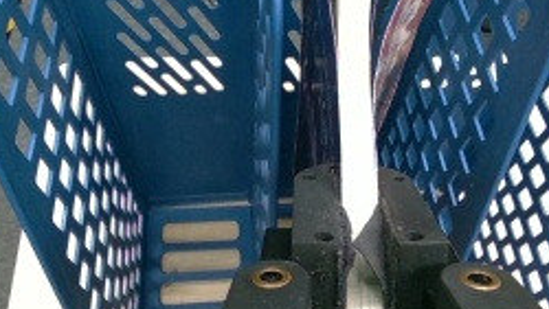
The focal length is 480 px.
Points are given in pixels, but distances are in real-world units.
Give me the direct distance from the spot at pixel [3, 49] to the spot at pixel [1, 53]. 0.1 inches
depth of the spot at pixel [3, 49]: 6.1 inches
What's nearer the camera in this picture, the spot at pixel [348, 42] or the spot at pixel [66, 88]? the spot at pixel [348, 42]
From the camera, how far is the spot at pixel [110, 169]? 10.7 inches
